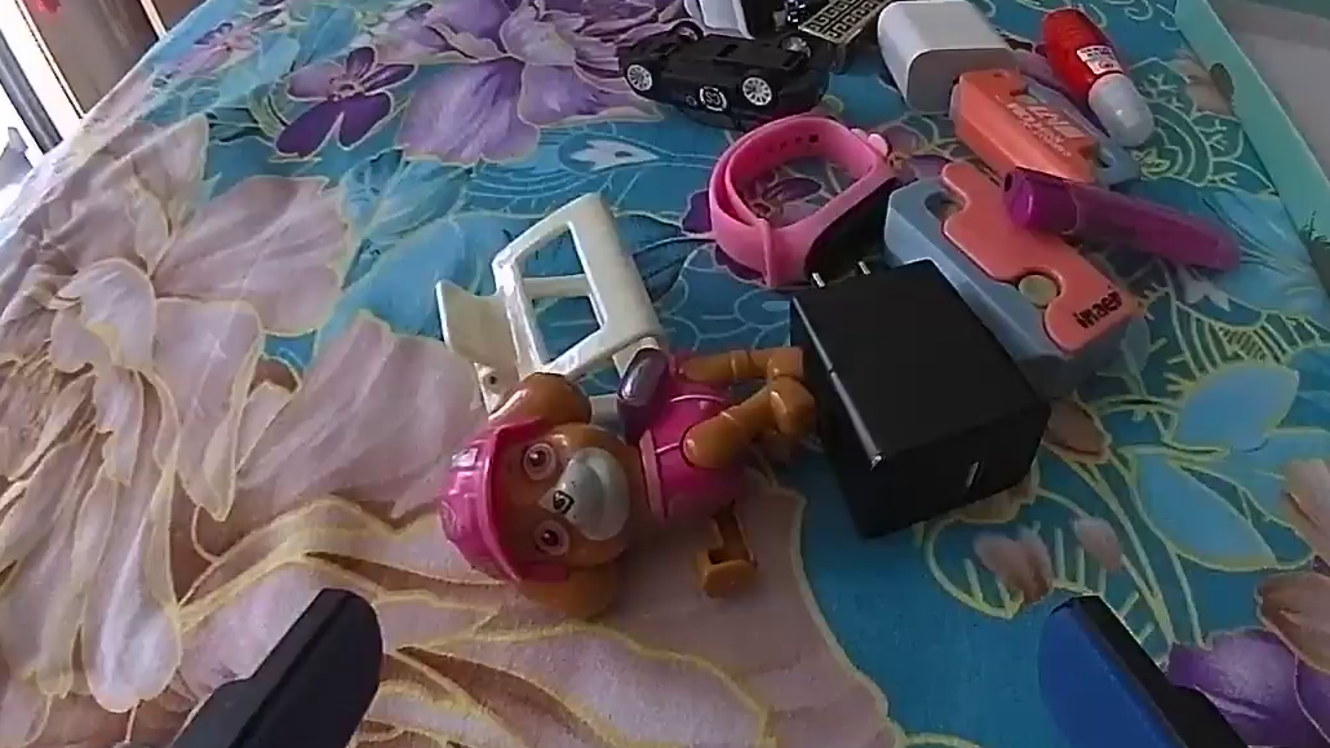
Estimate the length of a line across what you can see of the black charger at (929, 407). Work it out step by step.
Actual size ~ 5.8 cm
Opposite edges: (878, 266), (965, 505)
Size in pixels = sqrt((965 - 878)**2 + (505 - 266)**2) = 254 px
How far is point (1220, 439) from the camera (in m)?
0.167
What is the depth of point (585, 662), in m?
0.156
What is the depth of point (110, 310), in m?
0.241
